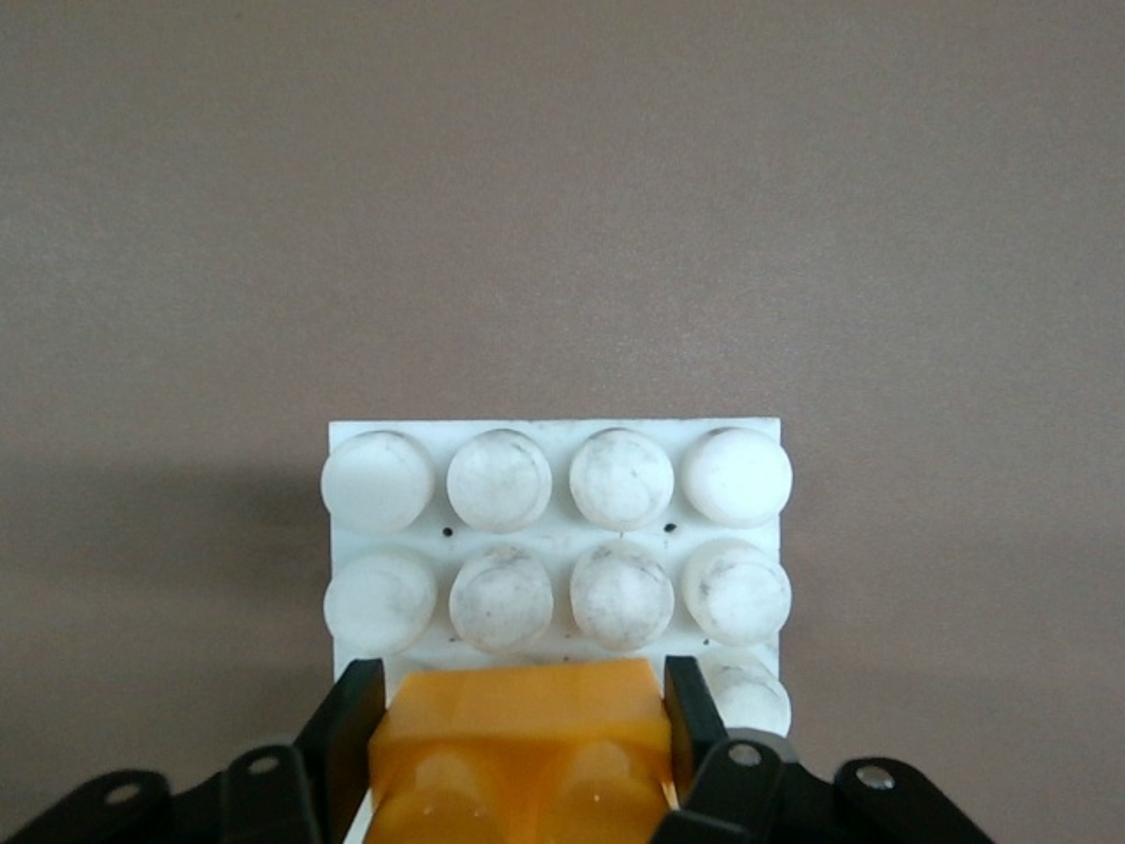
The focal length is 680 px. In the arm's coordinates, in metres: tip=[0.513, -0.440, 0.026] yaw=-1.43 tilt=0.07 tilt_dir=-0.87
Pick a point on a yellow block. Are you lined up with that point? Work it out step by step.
Yellow block: at (519, 748)
Where the gripper would land: (525, 687)
Offset right in the picture ≈ -0.001 m
Offset up in the picture ≈ -0.002 m
Picture right, in the arm's axes = (cos(yaw), sin(yaw)) = (cos(-1.43), sin(-1.43)) = (0.140, -0.990)
Picture up, in the arm's axes = (-sin(yaw), cos(yaw)) = (0.990, 0.140)
Move = offset right × picture right + offset up × picture up = -0.001 × (0.140, -0.990) + (-0.002) × (0.990, 0.140) = (-0.002, 0.001) m
New position = tip + move = (0.513, -0.440) + (-0.002, 0.001) = (0.511, -0.439) m
Length of the move = √((-0.002)² + 0.001²) = 0.002 m
Lined up (within 0.02 m)? 0.002 < 0.02, so yes
